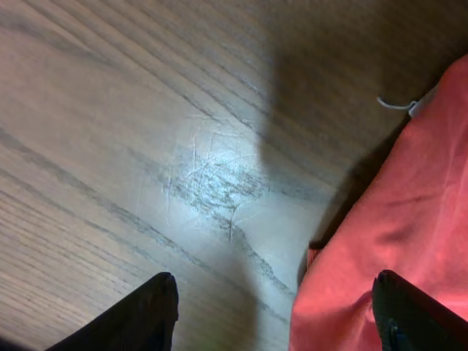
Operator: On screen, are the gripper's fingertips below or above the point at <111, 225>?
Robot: below
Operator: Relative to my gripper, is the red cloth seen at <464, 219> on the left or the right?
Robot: right
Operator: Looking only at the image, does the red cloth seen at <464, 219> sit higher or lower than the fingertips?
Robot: higher
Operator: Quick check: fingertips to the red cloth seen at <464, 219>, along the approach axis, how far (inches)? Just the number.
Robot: 2.4
